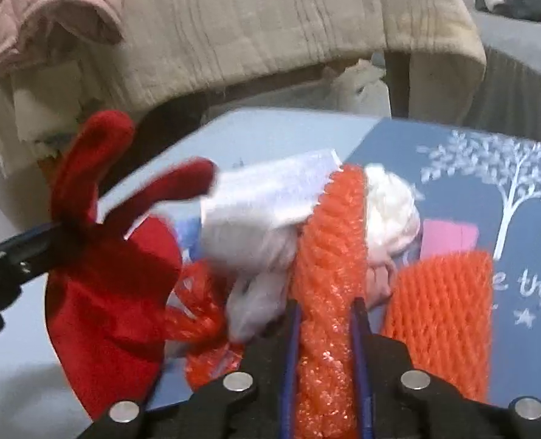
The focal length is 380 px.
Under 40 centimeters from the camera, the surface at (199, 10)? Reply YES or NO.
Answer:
NO
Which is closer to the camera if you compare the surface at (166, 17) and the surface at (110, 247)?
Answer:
The surface at (110, 247)
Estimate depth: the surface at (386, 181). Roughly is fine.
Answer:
~26 centimeters
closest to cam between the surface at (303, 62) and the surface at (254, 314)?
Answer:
The surface at (254, 314)
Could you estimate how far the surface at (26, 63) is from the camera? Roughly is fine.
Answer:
~57 centimeters
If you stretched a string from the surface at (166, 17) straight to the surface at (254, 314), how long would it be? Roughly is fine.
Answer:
~60 centimeters
